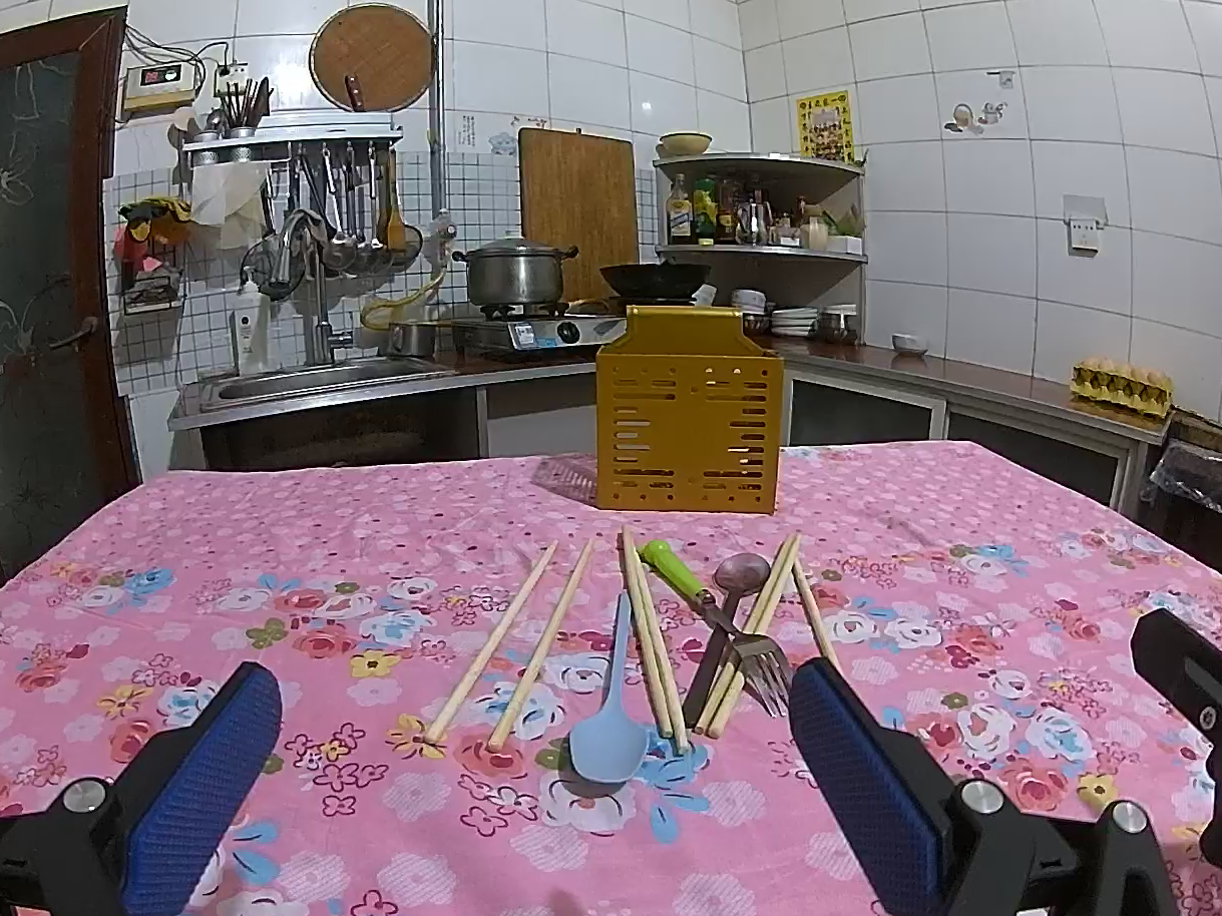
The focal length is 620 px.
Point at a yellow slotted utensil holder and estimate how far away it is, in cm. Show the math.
Location: (690, 423)
Edges: (595, 406), (782, 411)
Size in pixels = √((782 - 595)² + (411 - 406)²) = 187 px
Real size ≈ 15.1 cm
Depth = focal length · real size / size in pixels = 620 · 15.1 / 187 = 50.1 cm
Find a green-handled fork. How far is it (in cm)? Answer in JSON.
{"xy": [718, 623], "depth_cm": 32.2}
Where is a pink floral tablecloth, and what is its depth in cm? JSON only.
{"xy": [352, 558], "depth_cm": 42.6}
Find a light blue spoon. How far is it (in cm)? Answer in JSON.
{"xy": [607, 709], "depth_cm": 26.1}
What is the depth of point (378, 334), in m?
1.605
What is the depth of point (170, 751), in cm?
7.4
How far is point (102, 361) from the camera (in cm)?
132.1
